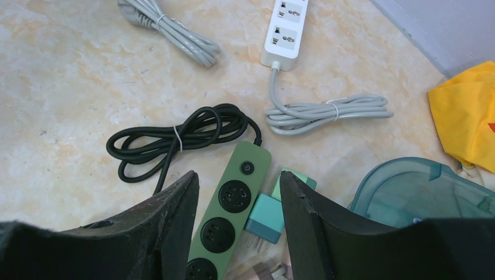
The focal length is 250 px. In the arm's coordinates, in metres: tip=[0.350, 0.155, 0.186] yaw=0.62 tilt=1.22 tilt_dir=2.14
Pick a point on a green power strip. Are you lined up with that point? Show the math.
Green power strip: pixel (220, 227)
Where the gripper would land if lowered straight down: (225, 202)
Gap right in the image ≈ -0.004 m
Gap up in the image ≈ -0.027 m
Image right, in the arm's axes = (cos(yaw), sin(yaw)) = (cos(0.62), sin(0.62)) = (0.814, 0.581)
Image up, in the arm's axes = (-sin(yaw), cos(yaw)) = (-0.581, 0.814)
Move = gap right × image right + gap up × image up = -0.004 × (0.814, 0.581) + (-0.027) × (-0.581, 0.814) = (0.012, -0.024) m
Goal = tip + move = (0.350, 0.155) + (0.012, -0.024) = (0.362, 0.131) m
Length of the move = √(0.012² + (-0.024)²) = 0.027 m
Lined up (within 0.02 m)? 0.027 ≥ 0.02, so no
